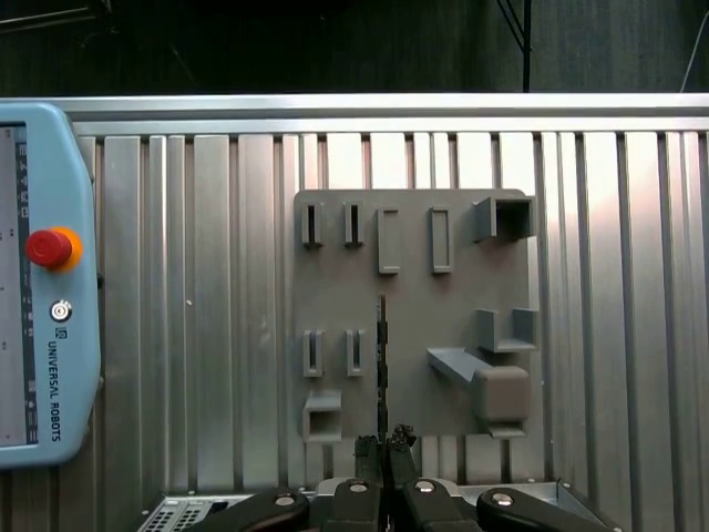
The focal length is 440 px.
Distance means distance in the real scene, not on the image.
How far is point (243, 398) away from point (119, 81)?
118.2cm

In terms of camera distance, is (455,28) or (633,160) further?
(455,28)

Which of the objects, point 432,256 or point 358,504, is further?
point 432,256

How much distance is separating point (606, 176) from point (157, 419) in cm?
46.1

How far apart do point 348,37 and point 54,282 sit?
113.9 cm

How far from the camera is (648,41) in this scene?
1282 mm

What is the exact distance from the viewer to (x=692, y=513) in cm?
39.4

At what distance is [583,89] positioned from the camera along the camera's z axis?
1259mm

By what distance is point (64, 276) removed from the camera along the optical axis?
348 millimetres

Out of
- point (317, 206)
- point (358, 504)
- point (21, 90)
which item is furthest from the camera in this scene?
point (21, 90)

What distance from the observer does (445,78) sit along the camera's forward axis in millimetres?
1240

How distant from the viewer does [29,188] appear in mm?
350

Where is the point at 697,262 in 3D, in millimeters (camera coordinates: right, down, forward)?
(321, -9, 405)

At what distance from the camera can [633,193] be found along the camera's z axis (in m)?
0.404

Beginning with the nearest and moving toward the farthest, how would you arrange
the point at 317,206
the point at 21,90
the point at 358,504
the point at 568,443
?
the point at 358,504 → the point at 317,206 → the point at 568,443 → the point at 21,90

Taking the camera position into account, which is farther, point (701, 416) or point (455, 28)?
point (455, 28)

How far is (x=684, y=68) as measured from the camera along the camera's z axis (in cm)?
128.3

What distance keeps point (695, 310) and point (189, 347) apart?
18.16 inches

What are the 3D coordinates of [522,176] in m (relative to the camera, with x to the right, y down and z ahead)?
(0.155, -0.087, 0.401)

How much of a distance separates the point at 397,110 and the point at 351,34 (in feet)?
3.252

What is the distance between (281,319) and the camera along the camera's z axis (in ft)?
1.272

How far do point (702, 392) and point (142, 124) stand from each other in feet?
1.849

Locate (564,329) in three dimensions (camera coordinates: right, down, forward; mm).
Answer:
(192, 52, 396)
